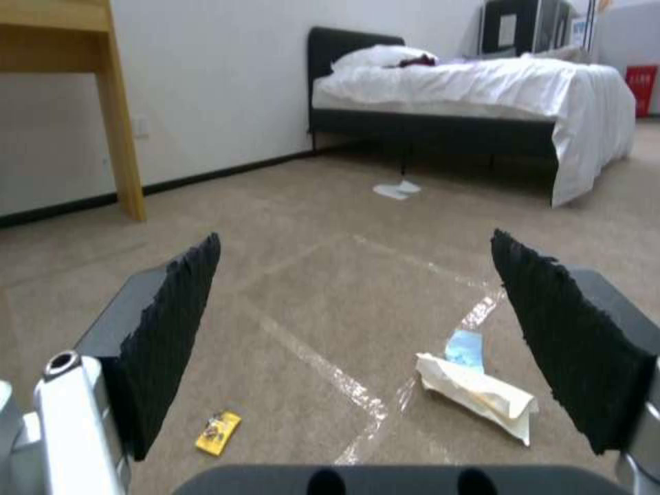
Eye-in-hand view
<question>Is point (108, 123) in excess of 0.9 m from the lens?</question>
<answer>Yes</answer>
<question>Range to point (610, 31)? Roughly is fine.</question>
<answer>4.8 m</answer>
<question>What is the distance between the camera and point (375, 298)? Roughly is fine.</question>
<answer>1.1 m</answer>
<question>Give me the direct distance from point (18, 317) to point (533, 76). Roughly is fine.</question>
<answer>2.3 m</answer>
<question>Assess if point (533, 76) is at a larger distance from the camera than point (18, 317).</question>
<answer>Yes</answer>
